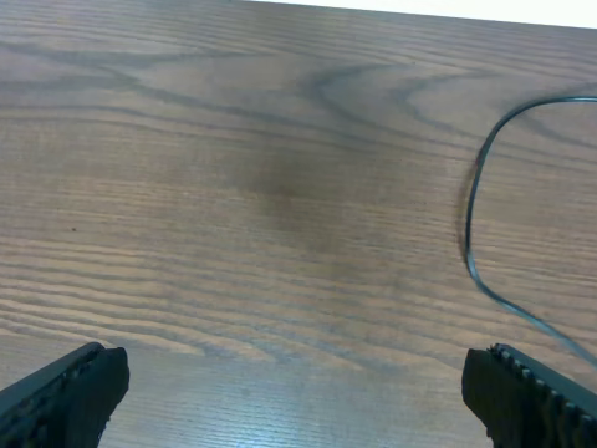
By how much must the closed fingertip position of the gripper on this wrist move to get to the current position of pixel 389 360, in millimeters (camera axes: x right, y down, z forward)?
(75, 77, 231)

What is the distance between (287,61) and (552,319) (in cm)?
33.5

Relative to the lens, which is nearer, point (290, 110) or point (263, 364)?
point (263, 364)

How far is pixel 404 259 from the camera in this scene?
348mm

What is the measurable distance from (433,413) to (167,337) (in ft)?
0.729

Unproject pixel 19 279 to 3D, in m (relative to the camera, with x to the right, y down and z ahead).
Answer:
(-0.241, 0.048, 0.345)

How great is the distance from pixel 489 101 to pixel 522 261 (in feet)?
0.516

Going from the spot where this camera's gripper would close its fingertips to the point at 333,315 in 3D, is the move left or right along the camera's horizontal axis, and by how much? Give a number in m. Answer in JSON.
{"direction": "right", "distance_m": 0.030}

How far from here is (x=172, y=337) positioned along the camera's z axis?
33.2cm

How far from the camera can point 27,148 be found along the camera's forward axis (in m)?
0.378

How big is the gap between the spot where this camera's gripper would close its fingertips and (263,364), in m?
0.246

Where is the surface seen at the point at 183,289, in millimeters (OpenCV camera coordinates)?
(-98, 55, 343)

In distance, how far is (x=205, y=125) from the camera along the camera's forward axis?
0.383 meters

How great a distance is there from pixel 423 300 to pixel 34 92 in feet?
1.366

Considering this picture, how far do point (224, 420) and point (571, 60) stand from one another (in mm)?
467

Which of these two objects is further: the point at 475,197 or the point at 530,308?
the point at 475,197

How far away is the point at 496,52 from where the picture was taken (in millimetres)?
403

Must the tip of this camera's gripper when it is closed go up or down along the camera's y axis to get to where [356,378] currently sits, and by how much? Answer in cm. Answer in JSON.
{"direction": "down", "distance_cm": 9.0}

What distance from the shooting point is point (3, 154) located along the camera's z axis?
376 mm

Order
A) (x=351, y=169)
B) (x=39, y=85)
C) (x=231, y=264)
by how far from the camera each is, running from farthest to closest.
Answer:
(x=39, y=85), (x=351, y=169), (x=231, y=264)

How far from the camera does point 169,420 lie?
0.316 metres

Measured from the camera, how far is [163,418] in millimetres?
316

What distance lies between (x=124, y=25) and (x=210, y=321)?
1.031 ft

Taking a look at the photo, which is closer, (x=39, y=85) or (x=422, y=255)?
(x=422, y=255)

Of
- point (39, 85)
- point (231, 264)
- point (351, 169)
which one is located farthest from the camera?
point (39, 85)

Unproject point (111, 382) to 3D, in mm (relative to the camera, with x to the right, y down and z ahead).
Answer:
(-48, 41, 103)

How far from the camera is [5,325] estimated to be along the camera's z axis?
1.099ft
